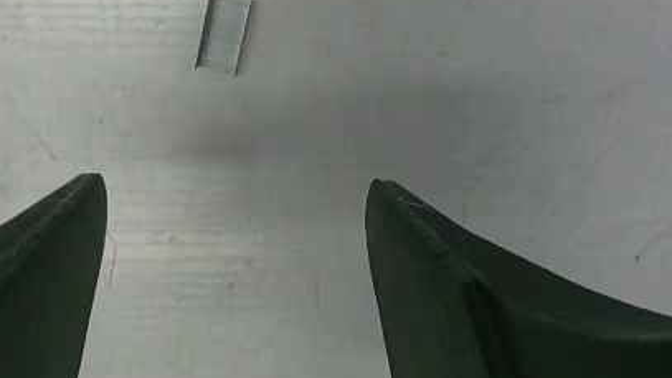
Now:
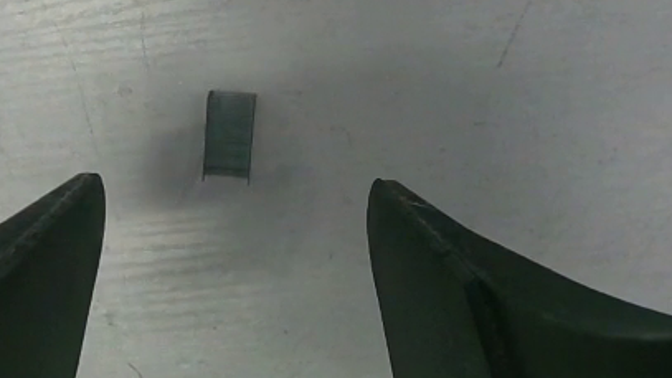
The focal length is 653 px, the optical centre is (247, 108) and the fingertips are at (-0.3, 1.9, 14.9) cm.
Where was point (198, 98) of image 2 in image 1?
out of view
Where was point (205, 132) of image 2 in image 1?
[204, 29]
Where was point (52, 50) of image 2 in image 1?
out of view
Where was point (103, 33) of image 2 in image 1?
out of view
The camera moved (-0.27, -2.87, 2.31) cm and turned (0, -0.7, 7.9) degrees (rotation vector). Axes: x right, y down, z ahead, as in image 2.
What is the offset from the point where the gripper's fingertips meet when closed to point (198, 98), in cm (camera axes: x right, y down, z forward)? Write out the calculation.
Same point in image 1: out of view, so can't triangulate
Estimated depth ≈ 17.5 cm
Right of the camera = (x − centre x) × depth / focal length = (198 − 247) × 17.5 / 653 = -1.3 cm
Down from the camera = (y − centre y) × depth / focal length = (98 − 108) × 17.5 / 653 = -0.3 cm
Offset = (right, down, depth) − fingertips = (-1.3, -0.3, 17.5) − (-0.3, 1.9, 14.9) = (-1.0, -2.2, 2.6) cm
Would closing now pinch that exact spot? no
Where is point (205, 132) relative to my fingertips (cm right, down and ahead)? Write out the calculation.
Same point in image 1: (204, 29)
Lens distortion: small
With the camera's turn undone = (204, 29) rotated by (0, 0.7, -7.9) degrees = (202, 35)
Disparity in y = 35 − 132 = -97 px
Pixels from centre = 35 − 108 = -73 px
Depth = (focal length × move down − pixels from centre × move ahead) / disparity = (653 × (-2.87) − (-73) × 2.31) / (-97) = (-1874.11 − (-168.63)) / (-97) = -1705.48 / (-97) = 17.6 cm
Right of the camera = (x − centre x) × depth / focal length = (205 − 247) × 17.6 / 653 = -1.1 cm
Down from the camera = (y − centre y) × depth / focal length = (132 − 108) × 17.6 / 653 = 0.6 cm
Offset = (right, down, depth) − fingertips = (-1.1, 0.6, 17.6) − (-0.3, 1.9, 14.9) = (-0.8, -1.3, 2.7) cm
Would closing now pinch that exact spot? no
